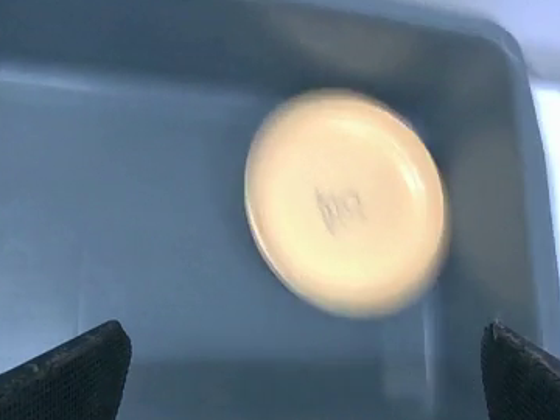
How far is the plate near (346, 201) from me, looking through this camera?

21.9 inches

Camera-to-pixel (8, 232) range?

19.4 inches

Depth reading at pixel (500, 165)?

20.2 inches

Could you estimate how far pixel (58, 171) is from the camera?

20.3 inches

how far apart the plate near (346, 201) and pixel (8, 232)

11.1 inches

What is the distance between the camera and pixel (173, 30)?

19.4 inches

Depth of pixel (182, 383) from the viewer?

19.5 inches

